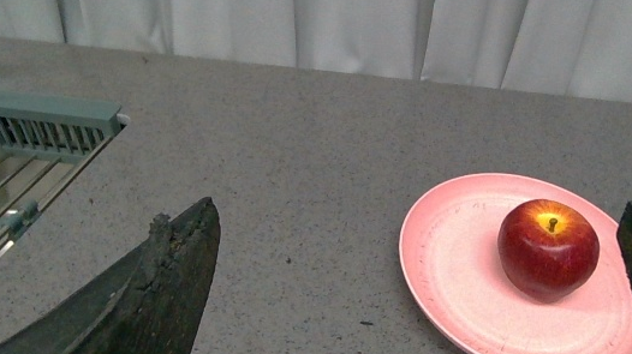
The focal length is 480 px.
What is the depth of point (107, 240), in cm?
45.8
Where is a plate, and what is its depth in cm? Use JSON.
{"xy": [583, 337], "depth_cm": 39.1}
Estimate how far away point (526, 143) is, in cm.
63.3
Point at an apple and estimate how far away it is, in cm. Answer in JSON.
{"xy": [548, 247], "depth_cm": 38.3}
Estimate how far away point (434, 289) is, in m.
0.419
